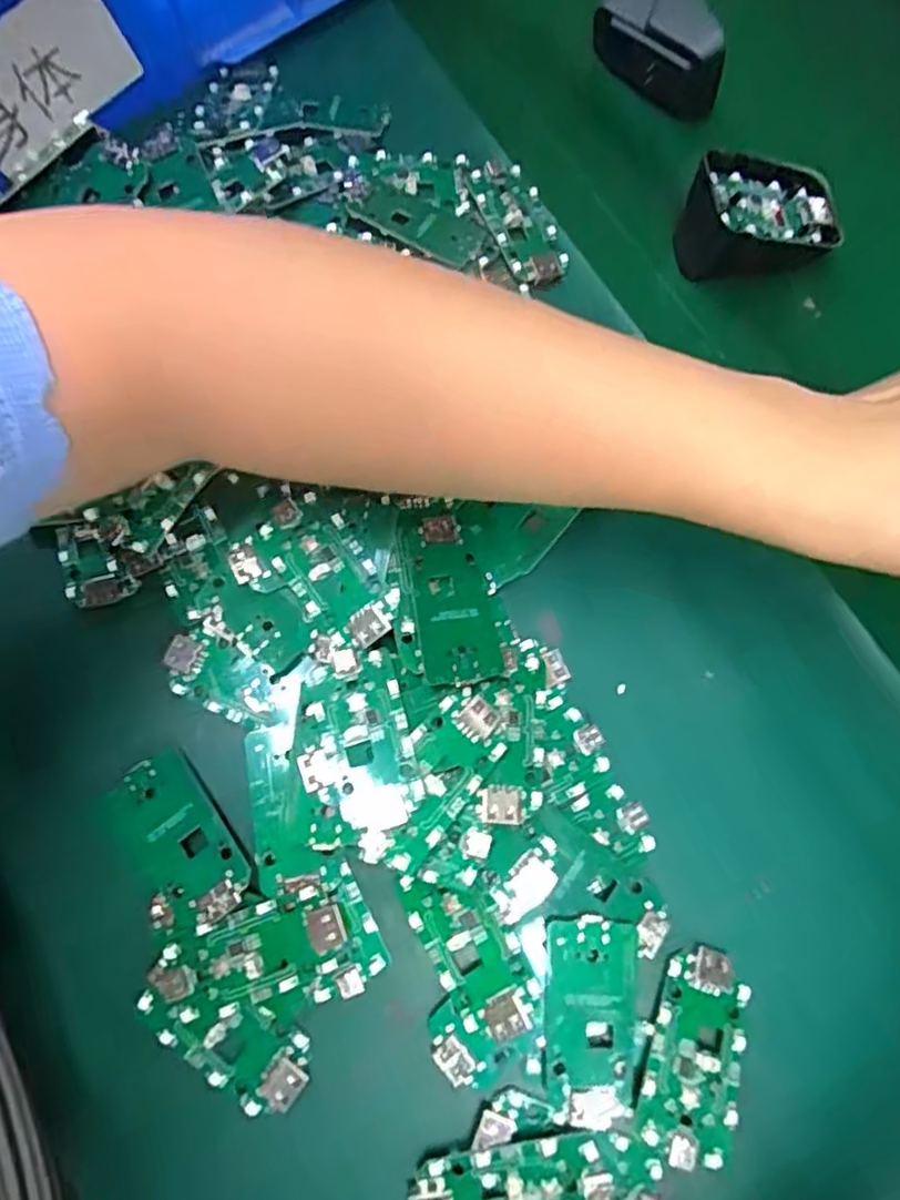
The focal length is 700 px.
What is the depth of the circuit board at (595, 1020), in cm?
23.8
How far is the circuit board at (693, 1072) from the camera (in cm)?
23.6
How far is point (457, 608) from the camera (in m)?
0.259
